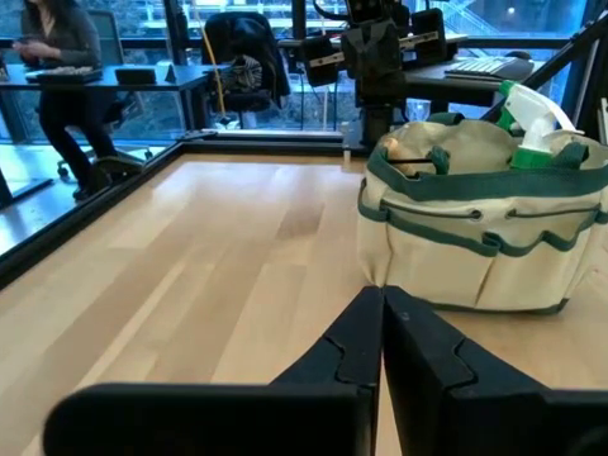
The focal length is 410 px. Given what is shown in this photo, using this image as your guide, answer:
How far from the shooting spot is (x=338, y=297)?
15.17 inches

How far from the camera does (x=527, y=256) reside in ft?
0.945

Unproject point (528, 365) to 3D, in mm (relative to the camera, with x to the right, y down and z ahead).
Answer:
(172, 105, 297)

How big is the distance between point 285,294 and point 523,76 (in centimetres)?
106.2

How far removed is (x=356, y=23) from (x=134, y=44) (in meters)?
3.381

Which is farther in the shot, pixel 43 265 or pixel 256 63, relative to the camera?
pixel 256 63

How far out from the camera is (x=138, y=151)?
3.332m

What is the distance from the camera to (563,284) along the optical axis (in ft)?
1.000

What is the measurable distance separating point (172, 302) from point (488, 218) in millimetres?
286

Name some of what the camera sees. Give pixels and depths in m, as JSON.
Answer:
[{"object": "spray bottle", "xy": [530, 127], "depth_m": 0.297}]

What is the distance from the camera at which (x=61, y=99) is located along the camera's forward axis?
2.617m

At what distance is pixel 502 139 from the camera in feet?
1.036

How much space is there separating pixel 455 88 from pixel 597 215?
2.993 ft

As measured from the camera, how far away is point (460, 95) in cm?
108.3

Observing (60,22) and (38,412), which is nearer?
(38,412)

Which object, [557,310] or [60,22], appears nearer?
[557,310]

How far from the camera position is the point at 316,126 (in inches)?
128.26

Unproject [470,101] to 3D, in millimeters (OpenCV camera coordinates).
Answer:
(454, -344, 1081)
